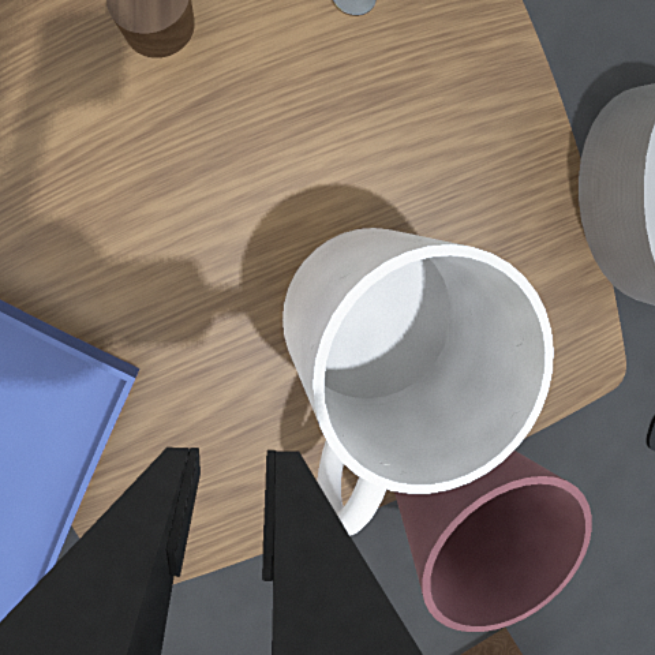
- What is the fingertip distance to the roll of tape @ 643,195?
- 0.188 metres.
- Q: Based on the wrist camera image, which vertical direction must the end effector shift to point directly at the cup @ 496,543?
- Down.
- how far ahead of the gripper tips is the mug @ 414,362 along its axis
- 0.101 metres.
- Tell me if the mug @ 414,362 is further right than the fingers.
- Yes.
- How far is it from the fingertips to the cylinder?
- 0.145 metres.
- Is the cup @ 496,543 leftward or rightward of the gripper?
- Right.
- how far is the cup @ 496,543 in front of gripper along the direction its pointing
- 0.056 metres.
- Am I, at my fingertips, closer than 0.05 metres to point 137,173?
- No.
